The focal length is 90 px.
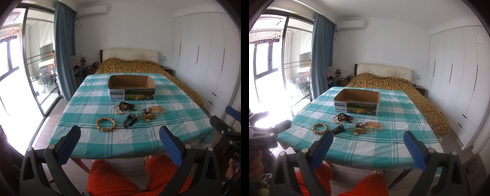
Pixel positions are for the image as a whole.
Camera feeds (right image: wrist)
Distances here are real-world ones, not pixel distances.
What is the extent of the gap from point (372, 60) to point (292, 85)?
2.707 meters

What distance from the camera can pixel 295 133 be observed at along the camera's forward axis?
0.355 meters

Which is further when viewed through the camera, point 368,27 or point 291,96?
point 291,96

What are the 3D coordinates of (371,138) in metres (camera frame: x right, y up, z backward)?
(0.016, -0.154, -0.403)

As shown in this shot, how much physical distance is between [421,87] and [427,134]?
8.803ft

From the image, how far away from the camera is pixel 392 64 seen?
2.556m

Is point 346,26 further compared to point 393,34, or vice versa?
point 393,34

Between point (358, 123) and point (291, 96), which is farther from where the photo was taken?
point (291, 96)

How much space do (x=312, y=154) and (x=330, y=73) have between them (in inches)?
104.56

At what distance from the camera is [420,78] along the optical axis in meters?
2.639

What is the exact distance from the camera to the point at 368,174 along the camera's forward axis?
798mm

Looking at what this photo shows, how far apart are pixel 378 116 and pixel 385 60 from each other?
8.027ft

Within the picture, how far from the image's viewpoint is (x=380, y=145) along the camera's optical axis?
36.6cm

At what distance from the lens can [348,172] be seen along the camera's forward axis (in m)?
0.805

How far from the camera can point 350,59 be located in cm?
259.5

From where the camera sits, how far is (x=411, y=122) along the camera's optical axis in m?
0.513

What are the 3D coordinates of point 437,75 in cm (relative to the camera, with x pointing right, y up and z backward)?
(196.2, 83.0, -197.7)
